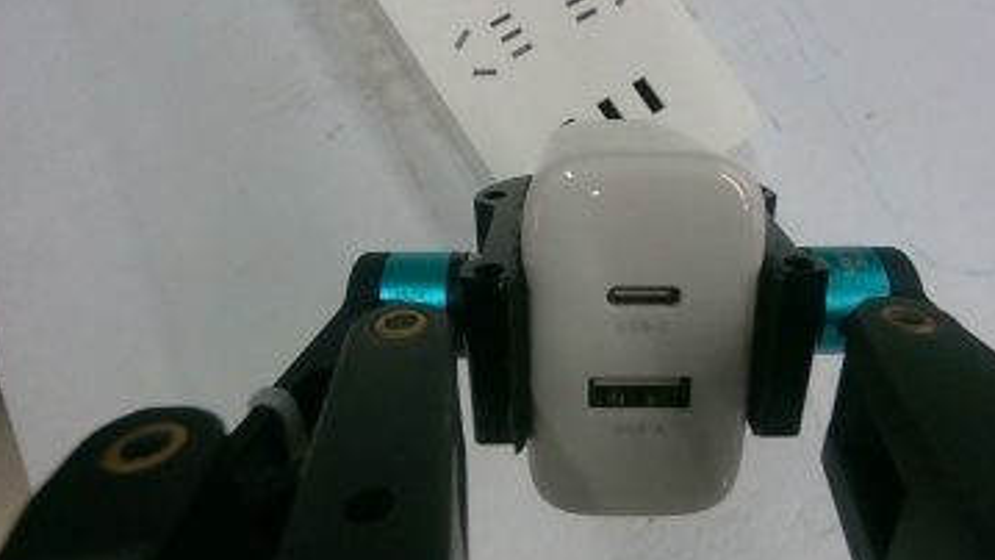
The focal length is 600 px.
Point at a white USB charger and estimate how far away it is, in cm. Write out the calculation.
Pixel: (641, 331)
Edge pixels: (529, 317), (751, 320)
Apparent size = √((751 − 529)² + (320 − 317)²) = 222 px
Actual size ≈ 3.3 cm
Depth = focal length × actual size ÷ apparent size = 600 × 3.3 ÷ 222 = 8.9 cm
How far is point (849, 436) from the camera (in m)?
0.07
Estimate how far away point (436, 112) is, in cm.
21.7
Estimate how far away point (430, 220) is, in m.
0.21
